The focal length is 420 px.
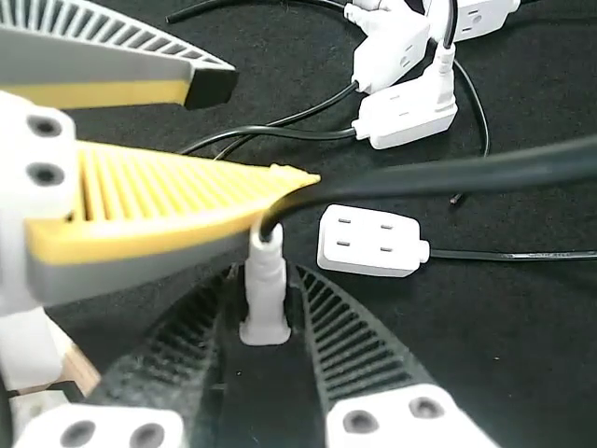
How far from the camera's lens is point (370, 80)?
25.0 centimetres

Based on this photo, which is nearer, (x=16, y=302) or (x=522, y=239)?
(x=16, y=302)

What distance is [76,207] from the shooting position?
0.08m

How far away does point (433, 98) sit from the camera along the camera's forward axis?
23.2 centimetres

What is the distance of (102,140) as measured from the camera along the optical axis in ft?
0.86

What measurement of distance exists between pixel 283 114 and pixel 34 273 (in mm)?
204

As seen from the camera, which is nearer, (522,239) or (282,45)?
(522,239)

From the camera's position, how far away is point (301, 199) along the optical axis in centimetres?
8.5

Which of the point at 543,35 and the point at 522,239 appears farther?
the point at 543,35

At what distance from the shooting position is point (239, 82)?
0.897 ft

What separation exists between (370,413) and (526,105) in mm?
245

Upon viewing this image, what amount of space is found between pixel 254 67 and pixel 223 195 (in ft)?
0.69

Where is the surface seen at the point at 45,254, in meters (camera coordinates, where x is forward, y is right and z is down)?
(0.072, -0.042, 0.006)

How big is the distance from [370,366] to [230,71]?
92mm

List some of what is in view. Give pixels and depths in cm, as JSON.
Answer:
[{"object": "loose plug", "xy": [265, 313], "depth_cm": 12.4}]

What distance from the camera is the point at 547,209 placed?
23.1cm

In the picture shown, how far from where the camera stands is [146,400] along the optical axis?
80 millimetres

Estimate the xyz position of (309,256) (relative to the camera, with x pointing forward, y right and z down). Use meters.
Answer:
(0.227, 0.009, 0.021)
